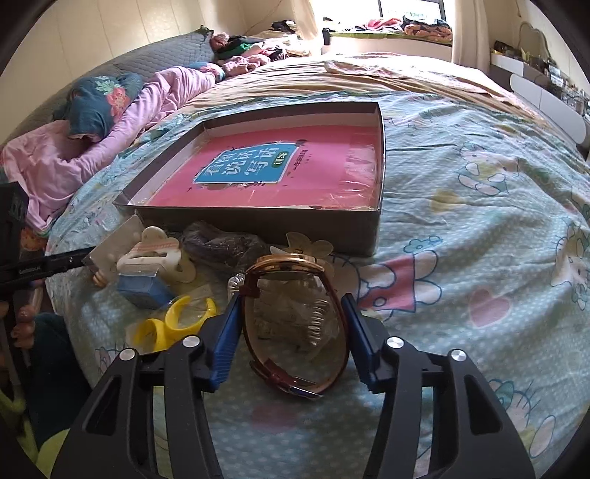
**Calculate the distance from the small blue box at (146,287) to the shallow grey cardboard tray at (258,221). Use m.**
About 0.092 metres

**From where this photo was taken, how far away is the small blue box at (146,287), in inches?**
About 5.1 inches

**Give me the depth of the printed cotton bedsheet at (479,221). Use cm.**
About 13.6 centimetres

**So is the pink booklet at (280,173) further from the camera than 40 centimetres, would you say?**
No

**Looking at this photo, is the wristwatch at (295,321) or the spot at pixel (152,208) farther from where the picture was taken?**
The spot at pixel (152,208)

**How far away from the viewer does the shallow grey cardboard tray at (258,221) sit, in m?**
About 0.148 metres

